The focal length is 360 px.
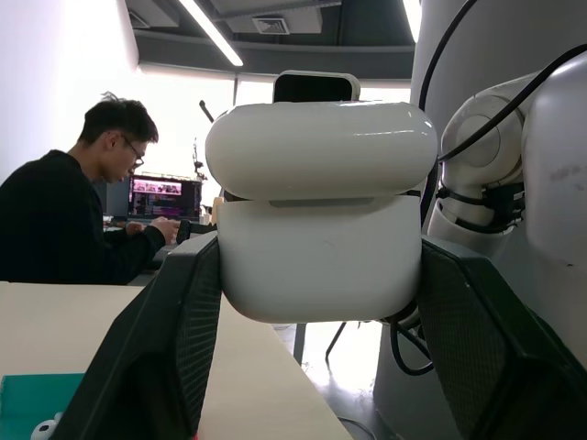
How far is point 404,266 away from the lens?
0.285ft

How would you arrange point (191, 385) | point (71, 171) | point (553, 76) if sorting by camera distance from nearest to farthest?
point (191, 385) → point (553, 76) → point (71, 171)

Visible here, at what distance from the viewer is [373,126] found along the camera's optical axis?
74mm

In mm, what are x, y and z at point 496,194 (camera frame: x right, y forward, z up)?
(168, 293, 22)

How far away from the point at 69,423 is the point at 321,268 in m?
0.056

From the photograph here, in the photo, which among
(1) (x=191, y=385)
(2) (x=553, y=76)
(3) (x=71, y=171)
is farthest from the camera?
(3) (x=71, y=171)

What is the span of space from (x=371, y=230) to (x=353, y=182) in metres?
0.015

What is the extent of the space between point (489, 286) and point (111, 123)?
1.082 m

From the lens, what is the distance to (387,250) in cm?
8.7

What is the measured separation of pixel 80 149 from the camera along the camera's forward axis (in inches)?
38.04

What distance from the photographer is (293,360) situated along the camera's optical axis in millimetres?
455

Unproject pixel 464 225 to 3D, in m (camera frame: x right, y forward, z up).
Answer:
(0.151, 0.315, -0.004)

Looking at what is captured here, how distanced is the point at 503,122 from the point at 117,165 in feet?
3.183

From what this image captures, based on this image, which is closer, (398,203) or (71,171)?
(398,203)

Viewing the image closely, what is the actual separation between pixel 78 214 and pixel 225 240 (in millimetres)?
953

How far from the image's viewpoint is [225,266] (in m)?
0.090

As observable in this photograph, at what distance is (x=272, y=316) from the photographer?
0.089 metres

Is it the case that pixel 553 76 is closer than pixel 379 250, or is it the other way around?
pixel 379 250

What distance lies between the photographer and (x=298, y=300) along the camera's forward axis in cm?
8.7

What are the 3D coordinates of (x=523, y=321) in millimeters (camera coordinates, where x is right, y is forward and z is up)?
(40, 61, -17)

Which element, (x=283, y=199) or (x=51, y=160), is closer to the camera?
(x=283, y=199)

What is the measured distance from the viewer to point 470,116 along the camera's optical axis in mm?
282
